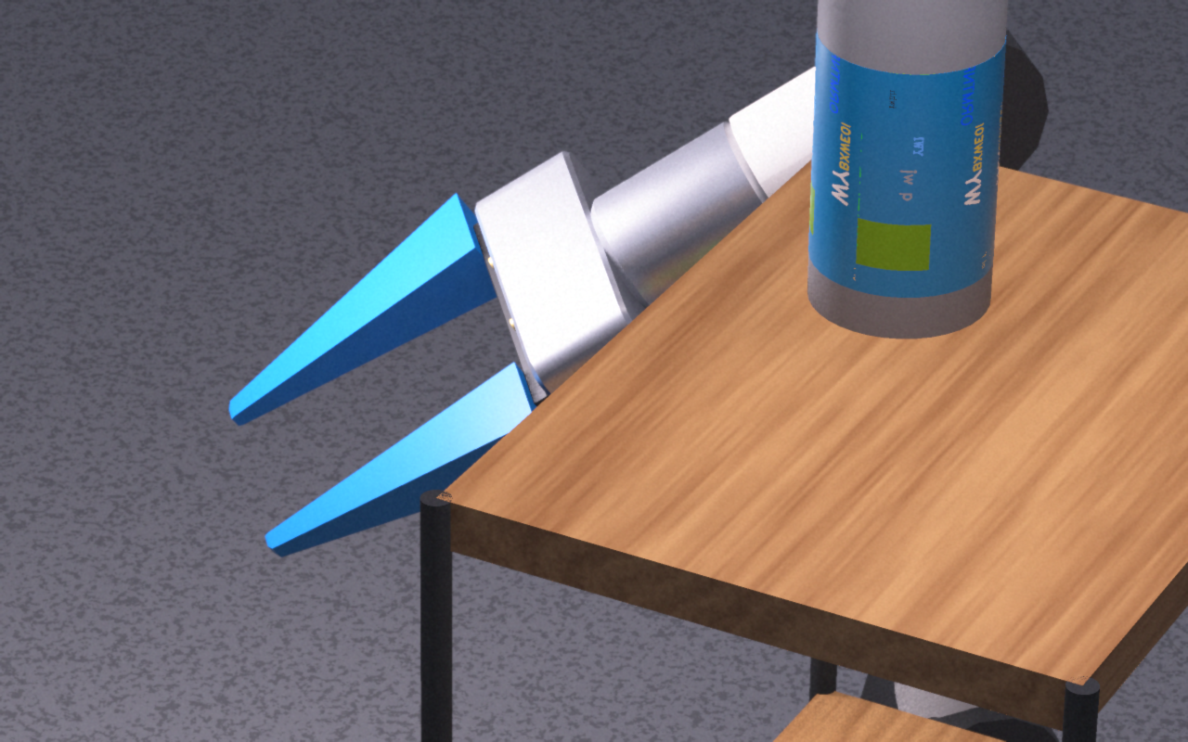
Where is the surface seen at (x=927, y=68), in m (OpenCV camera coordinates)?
(0.103, -0.094, 1.633)

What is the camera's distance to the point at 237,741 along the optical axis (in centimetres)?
232.7

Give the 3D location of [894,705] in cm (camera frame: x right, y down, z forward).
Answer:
(11.9, 13.2, 209.1)

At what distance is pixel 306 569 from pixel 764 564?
912 millimetres

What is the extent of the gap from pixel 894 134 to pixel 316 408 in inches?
38.20

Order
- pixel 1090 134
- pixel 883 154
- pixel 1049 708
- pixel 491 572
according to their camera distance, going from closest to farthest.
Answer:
1. pixel 1049 708
2. pixel 883 154
3. pixel 491 572
4. pixel 1090 134

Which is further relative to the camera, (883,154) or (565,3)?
(565,3)

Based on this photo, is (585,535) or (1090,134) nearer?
(585,535)

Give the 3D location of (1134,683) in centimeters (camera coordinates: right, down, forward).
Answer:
(24.3, 14.0, 237.7)

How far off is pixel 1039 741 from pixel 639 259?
292mm

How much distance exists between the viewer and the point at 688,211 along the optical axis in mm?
1898

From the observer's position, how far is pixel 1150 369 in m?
1.665

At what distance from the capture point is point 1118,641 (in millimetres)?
1525

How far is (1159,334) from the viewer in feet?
5.527

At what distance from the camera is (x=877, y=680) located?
83.00 inches

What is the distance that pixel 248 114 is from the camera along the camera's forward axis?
2.859m

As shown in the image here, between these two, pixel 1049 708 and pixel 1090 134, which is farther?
pixel 1090 134

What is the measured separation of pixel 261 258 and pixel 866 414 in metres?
1.111

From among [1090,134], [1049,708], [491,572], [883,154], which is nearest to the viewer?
[1049,708]

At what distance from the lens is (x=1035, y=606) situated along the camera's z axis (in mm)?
1542

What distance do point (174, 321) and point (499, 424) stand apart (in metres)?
0.787

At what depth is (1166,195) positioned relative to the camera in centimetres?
279.1

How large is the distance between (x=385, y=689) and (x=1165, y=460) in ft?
2.637
